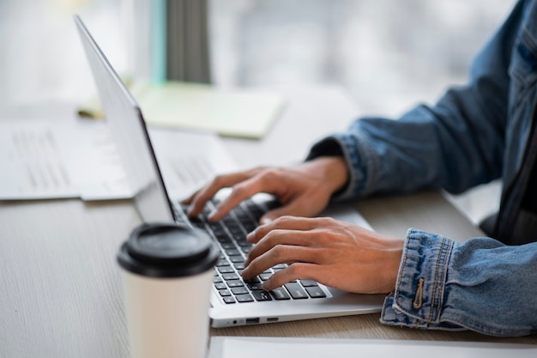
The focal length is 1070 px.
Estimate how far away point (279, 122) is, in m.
1.709
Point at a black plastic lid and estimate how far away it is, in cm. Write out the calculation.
Location: (167, 251)
Opposite edges: (119, 251), (219, 251)
Span in pixels = 219 − 119 = 100 px
Physical span ≈ 8.4 cm
Depth = focal length × physical span ÷ span in pixels = 1070 × 8.4 ÷ 100 = 89.9 cm
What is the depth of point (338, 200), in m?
1.402
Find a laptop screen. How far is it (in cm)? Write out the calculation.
Location: (128, 134)
Opposite edges: (76, 15), (162, 220)
Span in pixels = √((162 − 76)² + (220 − 15)²) = 222 px
Physical span ≈ 24.0 cm
Depth = focal length × physical span ÷ span in pixels = 1070 × 24.0 ÷ 222 = 115.7 cm
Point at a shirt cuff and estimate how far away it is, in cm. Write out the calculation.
Location: (420, 283)
Opposite edges: (412, 326), (430, 233)
Span in pixels = √((430 − 412)² + (326 − 233)²) = 95 px
Physical span ≈ 9.7 cm
Depth = focal length × physical span ÷ span in pixels = 1070 × 9.7 ÷ 95 = 109.3 cm
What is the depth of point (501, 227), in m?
1.502
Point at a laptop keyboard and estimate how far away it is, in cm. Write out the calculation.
Location: (239, 252)
Opposite edges: (181, 204), (284, 299)
Span in pixels = √((284 − 181)² + (299 − 204)²) = 140 px
Physical span ≈ 15.5 cm
Depth = focal length × physical span ÷ span in pixels = 1070 × 15.5 ÷ 140 = 118.5 cm
